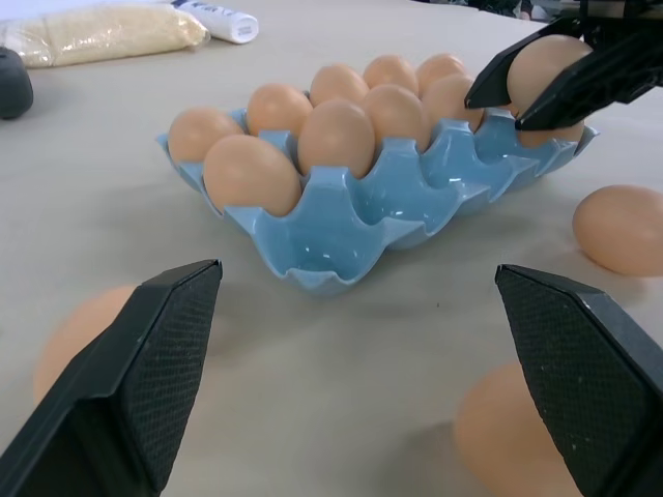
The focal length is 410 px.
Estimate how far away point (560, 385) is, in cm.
7.5
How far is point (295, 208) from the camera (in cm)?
17.9
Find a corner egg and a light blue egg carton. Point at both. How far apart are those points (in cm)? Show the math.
Corner egg: at (247, 173), depth ≈ 17.0 cm
Light blue egg carton: at (323, 247), depth ≈ 17.7 cm
Gap in the image plane ≈ 4.4 cm
Depth gap = 17.7 − 17.0 = 0.7 cm
Distance = √(gap in the image plane² + depth gap²) = √(4.4² + 0.7²) = 4.5 cm
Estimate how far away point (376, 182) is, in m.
0.198
